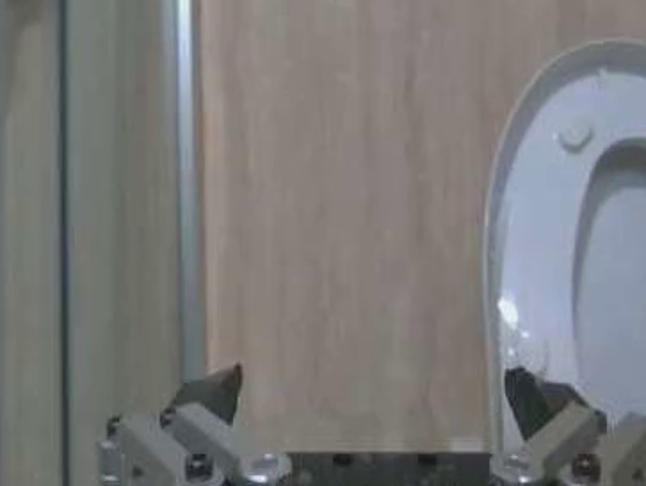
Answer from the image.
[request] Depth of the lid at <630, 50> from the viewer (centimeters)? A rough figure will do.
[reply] Roughly 69 centimeters from the viewpoint.
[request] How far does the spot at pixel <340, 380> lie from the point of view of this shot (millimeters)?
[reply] Approximately 970 millimeters.
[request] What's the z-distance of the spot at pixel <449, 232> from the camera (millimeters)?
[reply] Close to 959 millimeters.
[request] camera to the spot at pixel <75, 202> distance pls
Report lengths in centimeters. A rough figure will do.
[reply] Roughly 64 centimeters from the viewpoint.
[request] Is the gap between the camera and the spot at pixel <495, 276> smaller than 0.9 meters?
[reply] Yes
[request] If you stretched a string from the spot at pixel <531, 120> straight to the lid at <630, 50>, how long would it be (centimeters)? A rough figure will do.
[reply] roughly 15 centimeters
